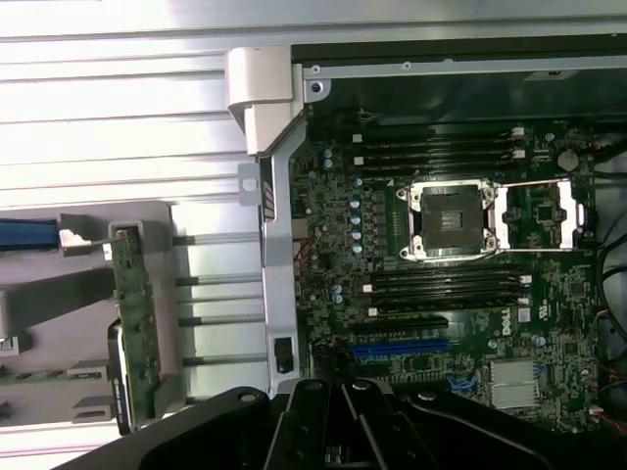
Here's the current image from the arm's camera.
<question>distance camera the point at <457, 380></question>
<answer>Maybe 36.8cm.</answer>
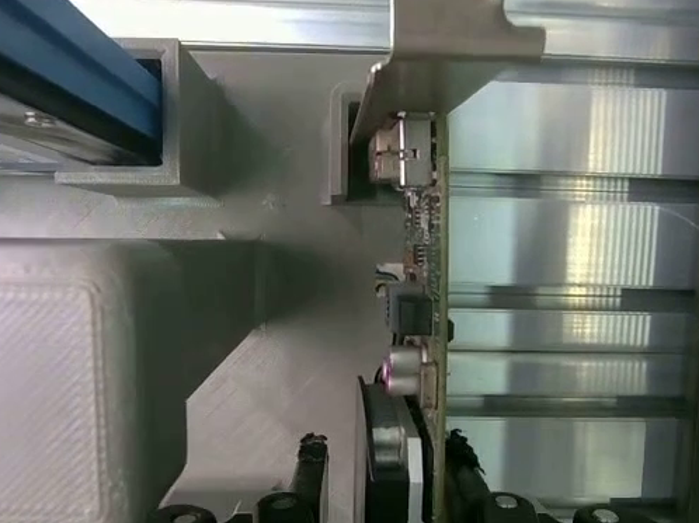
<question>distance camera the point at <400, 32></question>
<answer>Maybe 6.7cm.</answer>
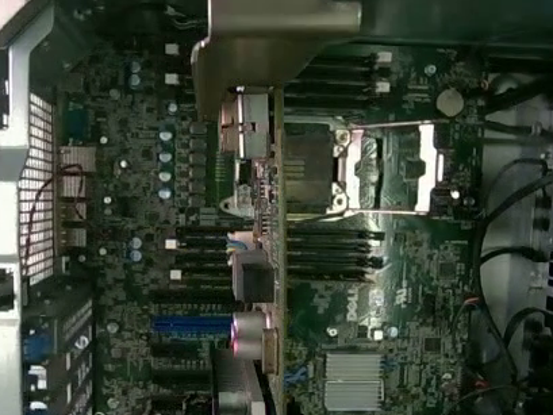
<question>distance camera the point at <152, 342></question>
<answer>Maybe 38.4cm.</answer>
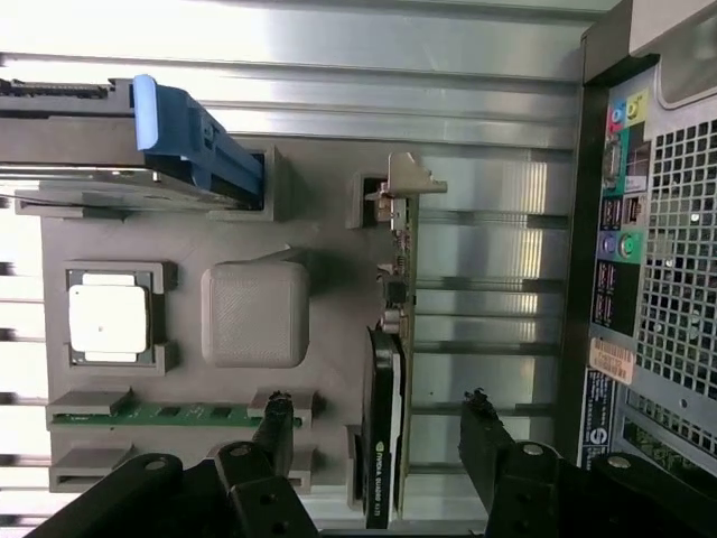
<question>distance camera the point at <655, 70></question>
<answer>Maybe 20.8cm.</answer>
